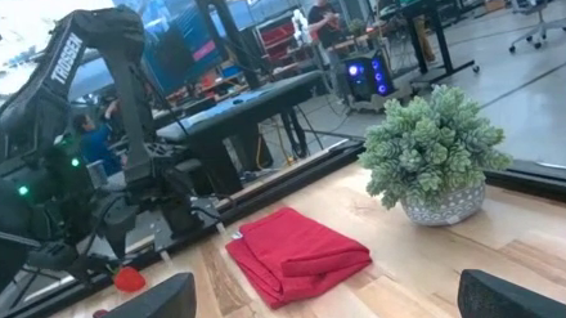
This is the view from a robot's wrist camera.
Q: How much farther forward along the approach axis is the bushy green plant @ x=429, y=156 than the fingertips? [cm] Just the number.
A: 30
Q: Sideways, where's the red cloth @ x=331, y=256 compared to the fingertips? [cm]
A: 4 right
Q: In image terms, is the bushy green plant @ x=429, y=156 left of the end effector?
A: No
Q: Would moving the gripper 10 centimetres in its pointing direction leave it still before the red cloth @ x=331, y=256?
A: Yes
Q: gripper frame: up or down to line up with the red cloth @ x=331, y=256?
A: down
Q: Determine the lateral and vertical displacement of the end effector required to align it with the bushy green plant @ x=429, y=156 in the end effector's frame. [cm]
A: 12 right, 3 down
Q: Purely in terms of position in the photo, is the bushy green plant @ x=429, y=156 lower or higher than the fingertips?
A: Higher
